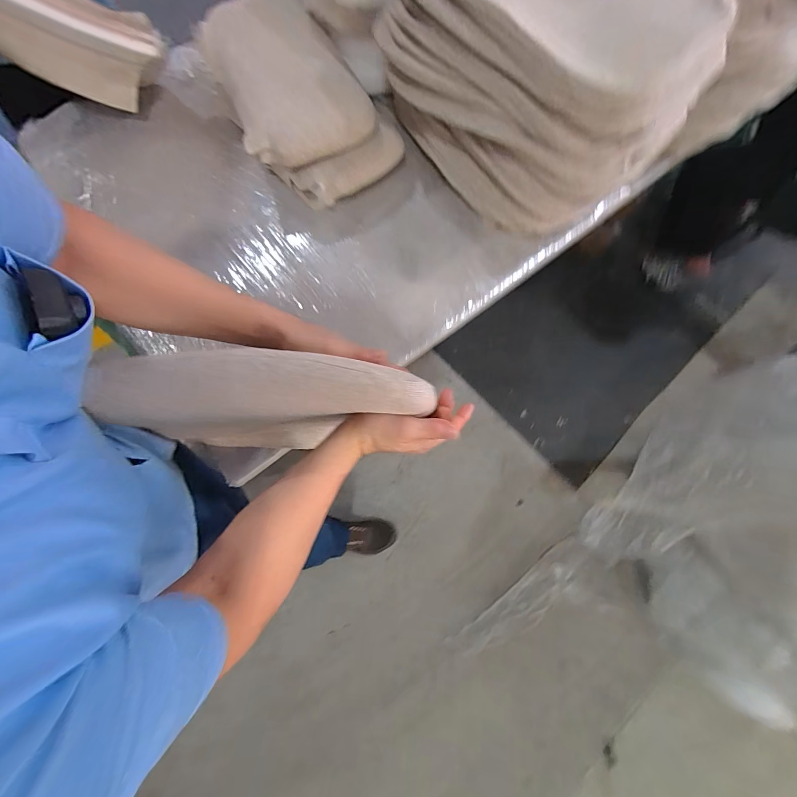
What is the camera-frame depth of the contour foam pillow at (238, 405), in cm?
45.5
